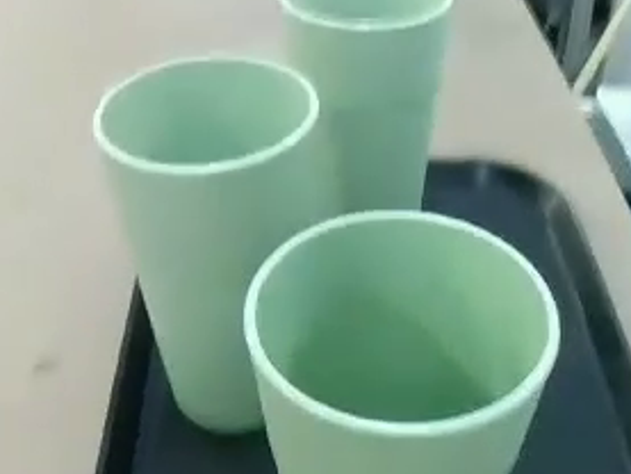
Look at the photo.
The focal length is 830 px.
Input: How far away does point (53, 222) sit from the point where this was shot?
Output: ~527 millimetres.
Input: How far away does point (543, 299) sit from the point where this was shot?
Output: ~225 millimetres.
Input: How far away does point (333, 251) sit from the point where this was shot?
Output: ~255 millimetres.
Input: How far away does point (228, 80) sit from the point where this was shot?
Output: ~339 millimetres.
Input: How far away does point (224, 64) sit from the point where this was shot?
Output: ~337 millimetres.
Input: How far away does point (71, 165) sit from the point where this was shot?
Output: ~581 millimetres.
